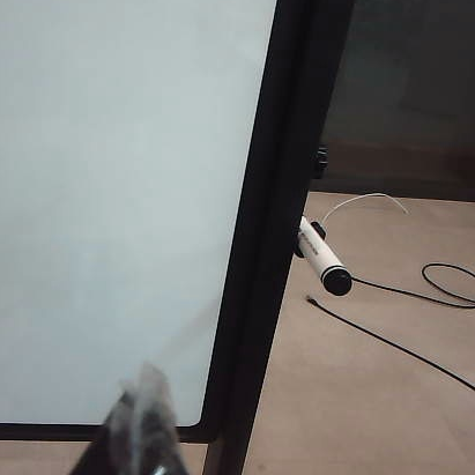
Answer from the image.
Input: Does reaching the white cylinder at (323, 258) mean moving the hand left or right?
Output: Right, as far as I can tell.
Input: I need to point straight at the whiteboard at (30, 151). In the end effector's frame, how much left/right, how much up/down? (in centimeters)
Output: The sideways and vertical offset from the gripper's axis to the whiteboard at (30, 151) is 8.4 centimeters to the left and 5.3 centimeters down.
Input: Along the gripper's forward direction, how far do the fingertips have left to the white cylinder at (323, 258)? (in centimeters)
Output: I'd say 17.1 centimeters.
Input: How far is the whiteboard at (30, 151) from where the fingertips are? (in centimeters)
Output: I'd put it at 22.6 centimeters.
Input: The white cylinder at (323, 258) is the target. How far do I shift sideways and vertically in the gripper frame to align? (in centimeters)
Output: Shift 8.1 centimeters to the right and 10.1 centimeters down.
